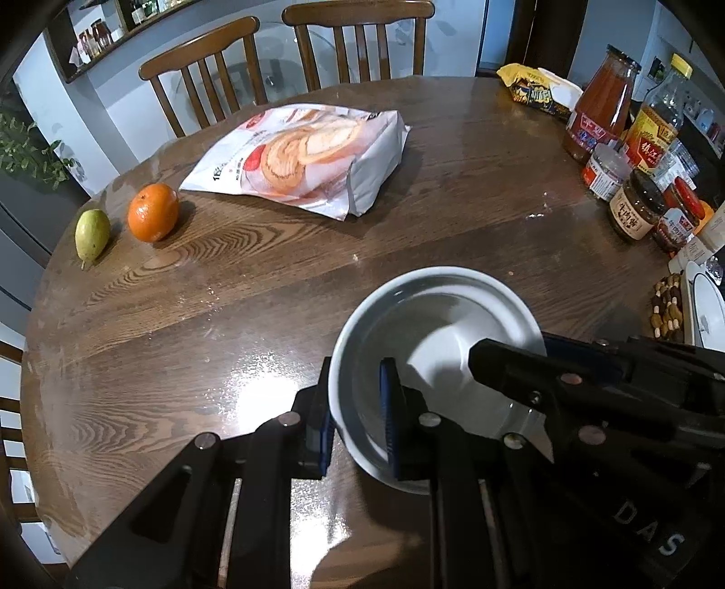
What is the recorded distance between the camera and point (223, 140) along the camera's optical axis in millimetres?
275

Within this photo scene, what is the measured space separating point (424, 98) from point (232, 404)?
0.428m

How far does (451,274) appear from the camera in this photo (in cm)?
9.8

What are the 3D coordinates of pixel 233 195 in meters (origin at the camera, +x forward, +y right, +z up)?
(0.248, -0.134, 0.102)

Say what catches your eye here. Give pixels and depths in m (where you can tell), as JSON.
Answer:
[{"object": "white bowl", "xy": [434, 317], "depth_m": 0.119}, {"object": "green pear", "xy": [91, 233]}, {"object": "beaded mat", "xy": [666, 308]}, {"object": "bread bag", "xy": [308, 158], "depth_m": 0.183}, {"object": "wooden table", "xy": [181, 317], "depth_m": 0.195}]

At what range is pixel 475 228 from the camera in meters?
0.216

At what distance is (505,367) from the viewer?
0.287 ft

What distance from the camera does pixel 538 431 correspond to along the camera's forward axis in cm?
14.7

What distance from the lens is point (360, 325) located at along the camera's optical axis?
0.325ft

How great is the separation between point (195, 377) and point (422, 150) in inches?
11.77

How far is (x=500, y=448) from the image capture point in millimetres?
64

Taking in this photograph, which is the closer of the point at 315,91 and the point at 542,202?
the point at 542,202

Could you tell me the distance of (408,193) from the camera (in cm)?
23.5

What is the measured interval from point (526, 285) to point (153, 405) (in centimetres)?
31.4

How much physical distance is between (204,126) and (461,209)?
1.033m

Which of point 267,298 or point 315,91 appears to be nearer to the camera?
point 267,298

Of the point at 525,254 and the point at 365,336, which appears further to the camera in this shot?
the point at 525,254

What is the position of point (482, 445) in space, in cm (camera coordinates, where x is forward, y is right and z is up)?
(6.7, 3.4, -4.3)
